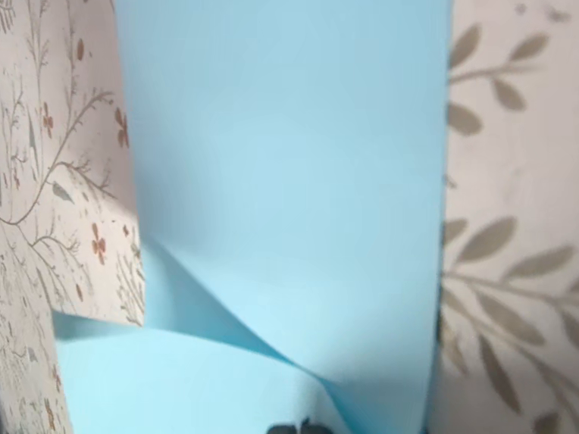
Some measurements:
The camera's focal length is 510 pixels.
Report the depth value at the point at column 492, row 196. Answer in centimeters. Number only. 6.2
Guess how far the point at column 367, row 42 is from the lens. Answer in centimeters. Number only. 7.2
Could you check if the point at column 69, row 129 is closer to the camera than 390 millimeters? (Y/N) Y.
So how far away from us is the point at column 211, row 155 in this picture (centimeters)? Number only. 11.2
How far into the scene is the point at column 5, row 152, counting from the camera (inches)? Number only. 11.6
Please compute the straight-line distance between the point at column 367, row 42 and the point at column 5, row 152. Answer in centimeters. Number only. 28.2
